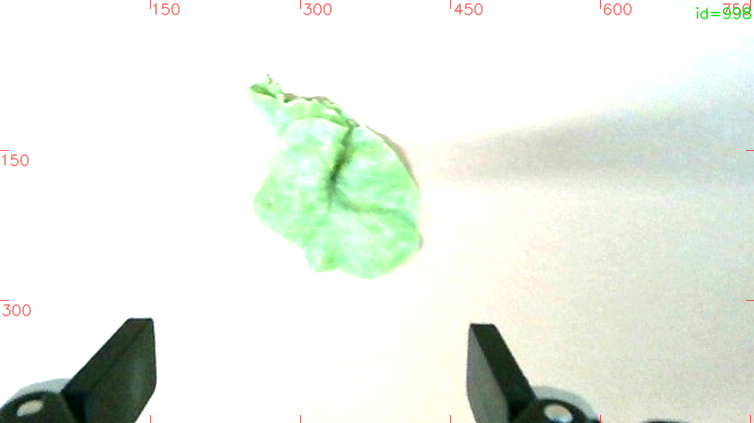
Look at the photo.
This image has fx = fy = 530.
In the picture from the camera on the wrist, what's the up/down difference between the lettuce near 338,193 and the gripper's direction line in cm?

1.9 centimeters up

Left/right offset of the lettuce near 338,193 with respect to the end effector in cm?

0.5 centimeters to the right

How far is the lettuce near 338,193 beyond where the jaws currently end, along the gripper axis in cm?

17.3 centimeters

